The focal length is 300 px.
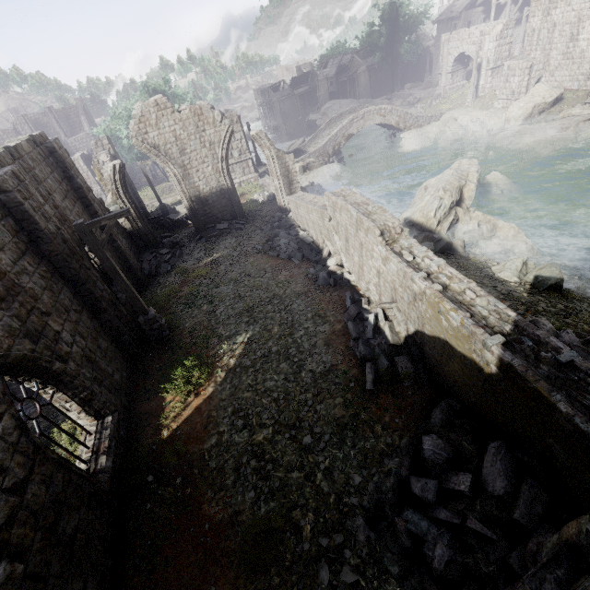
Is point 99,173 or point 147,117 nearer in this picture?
point 147,117

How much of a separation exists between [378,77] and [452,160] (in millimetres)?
42742

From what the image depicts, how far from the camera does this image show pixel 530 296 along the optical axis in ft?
31.0

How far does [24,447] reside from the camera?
4.86 meters

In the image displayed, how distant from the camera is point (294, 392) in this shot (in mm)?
7645

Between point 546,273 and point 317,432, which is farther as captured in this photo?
point 546,273

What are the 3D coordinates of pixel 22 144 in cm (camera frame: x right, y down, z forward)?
(-877, -485, 949)

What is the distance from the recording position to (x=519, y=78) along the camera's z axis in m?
28.4

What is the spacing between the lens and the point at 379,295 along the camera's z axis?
27.9 feet

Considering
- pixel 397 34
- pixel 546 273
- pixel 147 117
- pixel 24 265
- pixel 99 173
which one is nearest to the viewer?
pixel 24 265

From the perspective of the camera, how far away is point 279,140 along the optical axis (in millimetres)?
65250

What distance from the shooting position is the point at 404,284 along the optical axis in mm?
6691

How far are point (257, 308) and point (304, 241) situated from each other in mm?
5108

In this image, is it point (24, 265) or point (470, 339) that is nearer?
point (470, 339)

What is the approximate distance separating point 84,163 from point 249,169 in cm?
1934

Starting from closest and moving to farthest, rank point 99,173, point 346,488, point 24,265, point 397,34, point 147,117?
point 346,488
point 24,265
point 147,117
point 99,173
point 397,34

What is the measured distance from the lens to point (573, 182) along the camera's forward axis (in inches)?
749

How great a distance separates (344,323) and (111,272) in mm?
7488

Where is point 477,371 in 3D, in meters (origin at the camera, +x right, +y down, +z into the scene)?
(3.16, 1.34, 5.12)

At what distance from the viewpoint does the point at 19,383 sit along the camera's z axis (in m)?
5.77

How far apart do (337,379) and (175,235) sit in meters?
18.1

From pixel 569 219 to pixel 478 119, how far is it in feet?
67.0

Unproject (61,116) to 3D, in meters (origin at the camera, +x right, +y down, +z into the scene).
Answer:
(-40.67, -31.05, 51.34)
